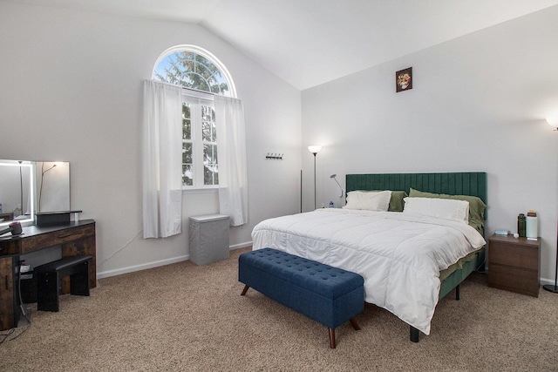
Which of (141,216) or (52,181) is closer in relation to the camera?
(52,181)

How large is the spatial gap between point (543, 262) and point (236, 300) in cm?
329

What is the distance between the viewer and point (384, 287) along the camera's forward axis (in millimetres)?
2059

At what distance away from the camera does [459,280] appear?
8.34 ft

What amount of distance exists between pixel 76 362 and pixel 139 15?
12.1ft

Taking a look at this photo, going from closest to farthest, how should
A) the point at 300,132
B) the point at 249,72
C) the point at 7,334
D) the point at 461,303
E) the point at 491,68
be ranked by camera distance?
the point at 7,334, the point at 461,303, the point at 491,68, the point at 249,72, the point at 300,132

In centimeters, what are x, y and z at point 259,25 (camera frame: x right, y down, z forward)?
(-27, -220, 379)

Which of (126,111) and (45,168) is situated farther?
(126,111)

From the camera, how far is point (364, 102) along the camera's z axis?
4477mm

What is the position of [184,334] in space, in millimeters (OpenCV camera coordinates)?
(-716, 1129, 2092)

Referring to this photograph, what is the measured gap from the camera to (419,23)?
3281 mm

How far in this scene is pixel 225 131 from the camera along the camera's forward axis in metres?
4.27

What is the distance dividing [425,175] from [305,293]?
2.67 meters

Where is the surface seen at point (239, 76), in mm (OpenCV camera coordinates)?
(-650, -1799, 4523)

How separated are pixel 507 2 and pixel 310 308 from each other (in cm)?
358

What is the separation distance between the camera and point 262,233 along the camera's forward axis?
10.4 ft

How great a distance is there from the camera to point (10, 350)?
1.90 m

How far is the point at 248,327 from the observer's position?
7.18 feet

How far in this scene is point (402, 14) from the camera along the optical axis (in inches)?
125

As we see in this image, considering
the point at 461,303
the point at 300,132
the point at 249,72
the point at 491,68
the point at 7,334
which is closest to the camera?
the point at 7,334

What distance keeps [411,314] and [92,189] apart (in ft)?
11.3

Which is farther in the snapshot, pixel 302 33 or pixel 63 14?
pixel 302 33

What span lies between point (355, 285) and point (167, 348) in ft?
4.60
